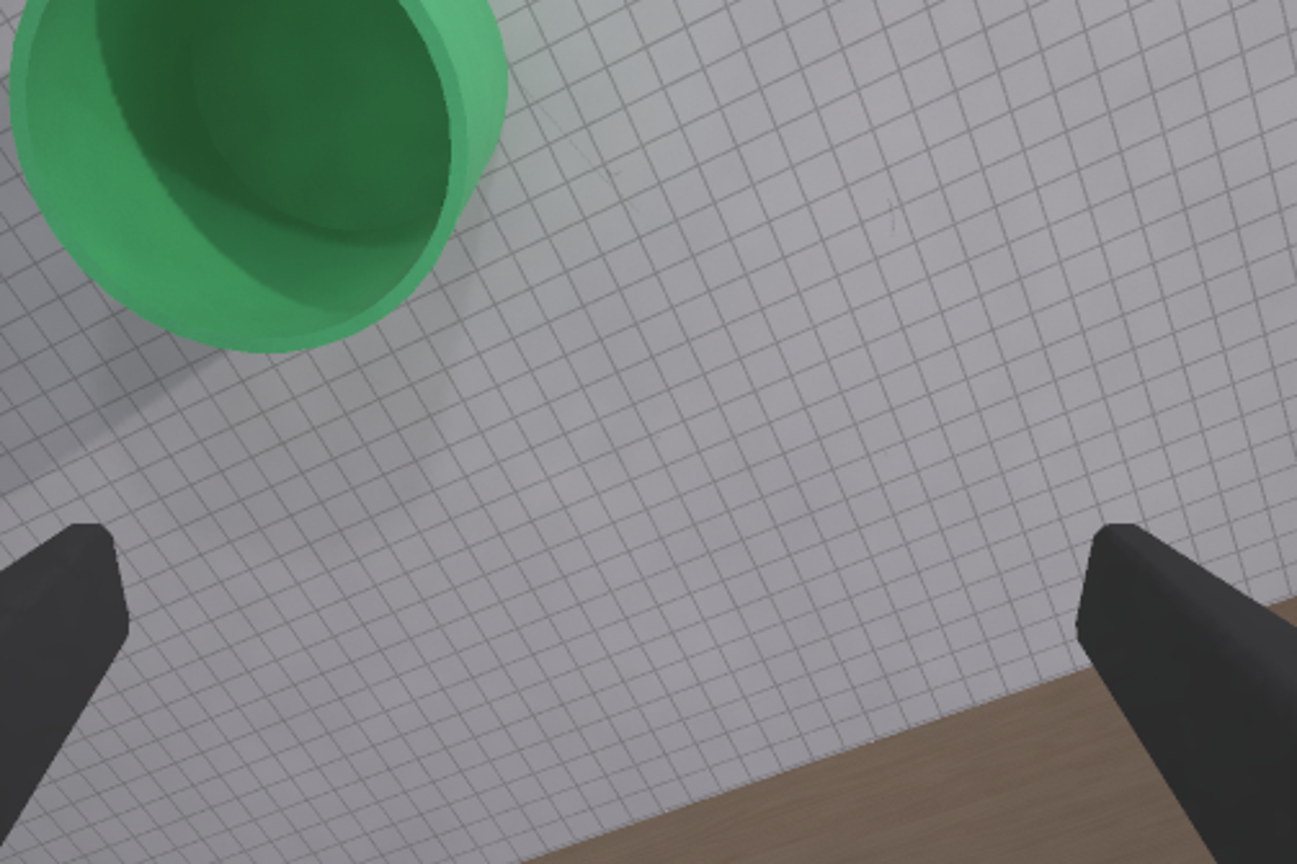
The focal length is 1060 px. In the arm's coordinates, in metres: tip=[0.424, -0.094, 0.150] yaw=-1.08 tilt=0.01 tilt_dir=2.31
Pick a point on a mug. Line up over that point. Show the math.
Mug: pixel (246, 88)
Spot straight below the gripper: (600, 194)
Offset right in the image ~ -0.090 m
Offset up in the image ~ 0.027 m
Image right, in the arm's axes = (cos(yaw), sin(yaw)) = (cos(-1.08), sin(-1.08)) = (0.471, -0.882)
Image up, in the arm's axes = (-sin(yaw), cos(yaw)) = (0.882, 0.471)
Move = offset right * image right + offset up * image up = -0.090 * (0.471, -0.882) + 0.027 * (0.882, 0.471) = (-0.019, 0.092) m
Target = tip + move = (0.424, -0.094) + (-0.019, 0.092) = (0.405, -0.002) m
Distance to move = sqrt((-0.019)**2 + 0.092**2) = 0.094 m
Lined up already (within 0.02 m)? 0.094 >= 0.02, so no
